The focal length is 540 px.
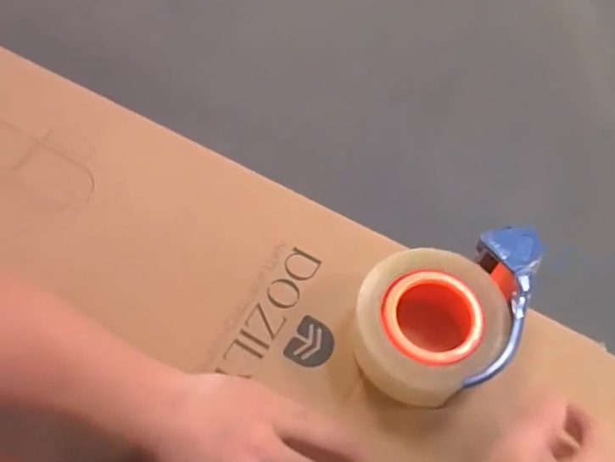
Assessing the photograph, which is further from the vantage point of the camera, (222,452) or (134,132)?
(134,132)

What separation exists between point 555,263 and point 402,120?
29.4 centimetres

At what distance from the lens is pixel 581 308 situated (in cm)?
62.8

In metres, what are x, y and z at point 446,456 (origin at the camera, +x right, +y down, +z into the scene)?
(0.104, 0.169, 0.405)

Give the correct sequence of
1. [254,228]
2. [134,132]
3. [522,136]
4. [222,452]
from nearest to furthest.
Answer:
[222,452] → [254,228] → [134,132] → [522,136]

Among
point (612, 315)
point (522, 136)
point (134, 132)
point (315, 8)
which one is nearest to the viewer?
point (134, 132)

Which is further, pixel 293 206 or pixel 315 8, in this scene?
pixel 315 8

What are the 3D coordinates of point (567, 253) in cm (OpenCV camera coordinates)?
(29.5, 2.6, 62.5)

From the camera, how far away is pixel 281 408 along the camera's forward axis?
39.8 centimetres

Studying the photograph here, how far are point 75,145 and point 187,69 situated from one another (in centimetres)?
77.5

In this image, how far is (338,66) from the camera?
0.735 m

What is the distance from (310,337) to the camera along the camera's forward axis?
45.3 centimetres

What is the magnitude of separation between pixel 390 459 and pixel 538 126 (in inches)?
22.56

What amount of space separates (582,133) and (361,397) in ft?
1.915

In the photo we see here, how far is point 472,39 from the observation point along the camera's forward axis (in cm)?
73.5

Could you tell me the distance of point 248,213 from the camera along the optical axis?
51.1cm

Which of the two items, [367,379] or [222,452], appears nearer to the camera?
[222,452]

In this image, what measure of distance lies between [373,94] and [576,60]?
277 mm

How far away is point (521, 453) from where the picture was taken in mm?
308

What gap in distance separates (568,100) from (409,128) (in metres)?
0.223

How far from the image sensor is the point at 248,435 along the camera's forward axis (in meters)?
0.378

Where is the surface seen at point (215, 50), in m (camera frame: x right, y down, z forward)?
(-0.201, -0.393, 1.169)

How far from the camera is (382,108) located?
0.779m
